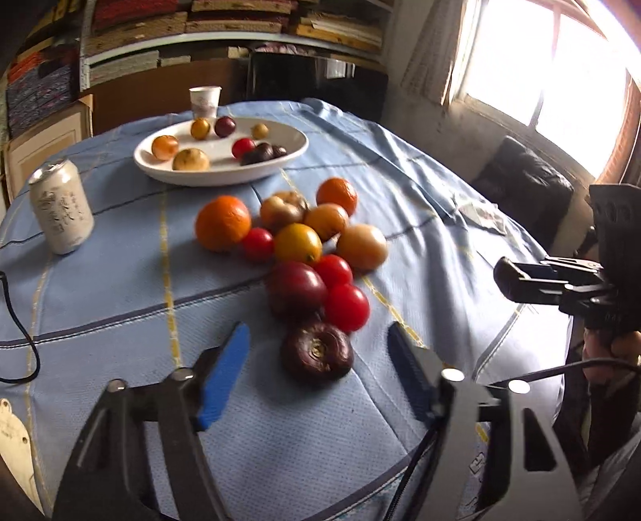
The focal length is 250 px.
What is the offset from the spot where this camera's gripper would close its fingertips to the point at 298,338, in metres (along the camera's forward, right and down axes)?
(0.007, -0.011, 0.008)

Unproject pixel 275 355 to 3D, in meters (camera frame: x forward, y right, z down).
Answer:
(0.145, -0.026, 0.057)

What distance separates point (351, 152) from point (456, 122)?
1295 millimetres

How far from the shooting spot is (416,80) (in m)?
1.179

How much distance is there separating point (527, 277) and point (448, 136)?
5.081 feet

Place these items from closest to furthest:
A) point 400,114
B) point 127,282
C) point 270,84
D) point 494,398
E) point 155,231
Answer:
1. point 494,398
2. point 127,282
3. point 155,231
4. point 270,84
5. point 400,114

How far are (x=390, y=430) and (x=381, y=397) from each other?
23 millimetres

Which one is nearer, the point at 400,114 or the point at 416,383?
the point at 416,383

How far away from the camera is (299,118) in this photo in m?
0.552

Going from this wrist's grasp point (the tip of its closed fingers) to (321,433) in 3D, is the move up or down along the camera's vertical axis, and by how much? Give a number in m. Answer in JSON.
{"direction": "down", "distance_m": 0.057}

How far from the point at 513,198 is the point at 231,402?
1.393m

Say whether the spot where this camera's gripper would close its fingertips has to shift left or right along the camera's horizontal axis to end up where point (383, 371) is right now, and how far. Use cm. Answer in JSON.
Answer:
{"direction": "right", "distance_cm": 4.3}

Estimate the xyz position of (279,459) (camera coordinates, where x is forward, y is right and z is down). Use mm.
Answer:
(97, -19, 101)

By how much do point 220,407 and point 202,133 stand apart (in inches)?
16.35

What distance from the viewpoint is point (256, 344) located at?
0.150m

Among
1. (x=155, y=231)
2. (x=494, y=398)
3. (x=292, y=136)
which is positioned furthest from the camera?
(x=292, y=136)

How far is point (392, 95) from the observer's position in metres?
1.398

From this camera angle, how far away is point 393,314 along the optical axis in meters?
0.183

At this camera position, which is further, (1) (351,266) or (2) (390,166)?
(2) (390,166)

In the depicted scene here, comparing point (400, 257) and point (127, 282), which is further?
point (400, 257)

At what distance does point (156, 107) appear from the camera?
2.820ft

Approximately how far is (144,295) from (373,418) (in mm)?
183

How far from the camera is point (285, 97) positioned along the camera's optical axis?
3.738ft

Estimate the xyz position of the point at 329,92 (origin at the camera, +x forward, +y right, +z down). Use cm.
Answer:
(123.3, 7.8, -104.1)

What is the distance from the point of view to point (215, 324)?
15.5 centimetres

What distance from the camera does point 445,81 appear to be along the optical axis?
3.244ft

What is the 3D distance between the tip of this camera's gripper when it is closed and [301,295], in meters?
0.025
